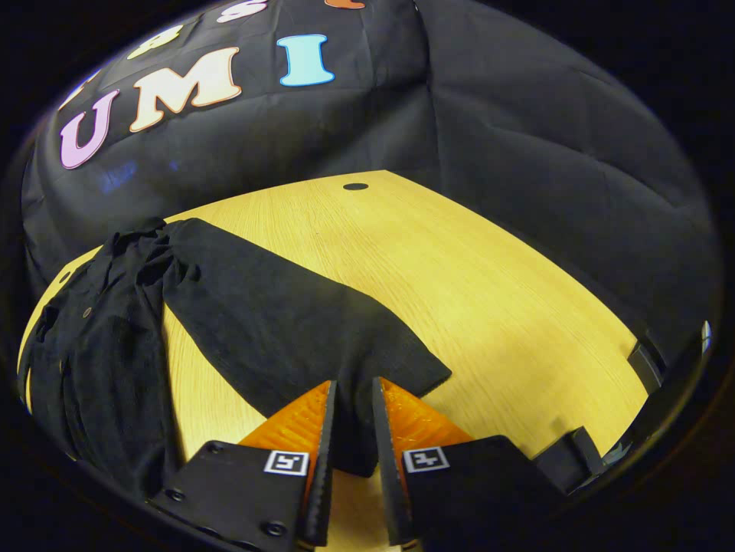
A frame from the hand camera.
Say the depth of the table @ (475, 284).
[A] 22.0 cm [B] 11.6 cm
A
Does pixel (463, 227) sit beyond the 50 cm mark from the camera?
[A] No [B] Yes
A
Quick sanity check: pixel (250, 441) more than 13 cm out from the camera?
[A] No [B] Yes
A
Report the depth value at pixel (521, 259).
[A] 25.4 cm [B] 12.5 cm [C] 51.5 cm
A
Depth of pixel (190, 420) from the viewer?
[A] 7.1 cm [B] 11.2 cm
B
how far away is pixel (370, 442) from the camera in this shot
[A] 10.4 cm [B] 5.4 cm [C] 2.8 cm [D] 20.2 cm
A
